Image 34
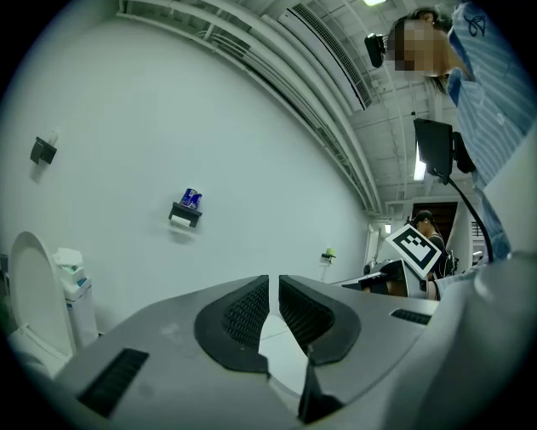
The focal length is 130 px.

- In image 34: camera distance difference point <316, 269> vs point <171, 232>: 0.908 m
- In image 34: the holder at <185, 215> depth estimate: 0.696 m
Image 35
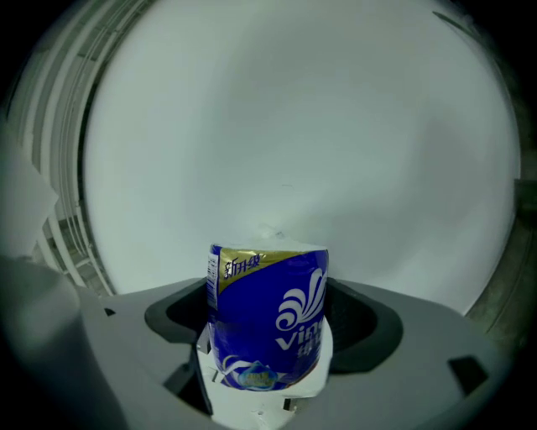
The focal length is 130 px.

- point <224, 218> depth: 0.160 m
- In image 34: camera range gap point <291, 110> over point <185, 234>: 0.472 m
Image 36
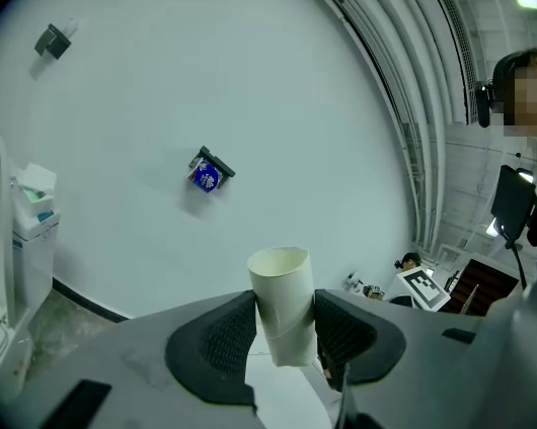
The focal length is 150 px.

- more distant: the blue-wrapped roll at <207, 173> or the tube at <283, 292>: the blue-wrapped roll
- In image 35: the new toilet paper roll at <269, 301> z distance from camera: 0.068 m
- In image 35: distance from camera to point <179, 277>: 0.225 m
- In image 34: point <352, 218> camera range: 2.444 m
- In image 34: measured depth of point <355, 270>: 2.738 m
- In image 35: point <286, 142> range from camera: 0.121 m
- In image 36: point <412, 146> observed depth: 1.202 m
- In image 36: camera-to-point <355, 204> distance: 1.166 m
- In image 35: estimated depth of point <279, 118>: 0.115 m
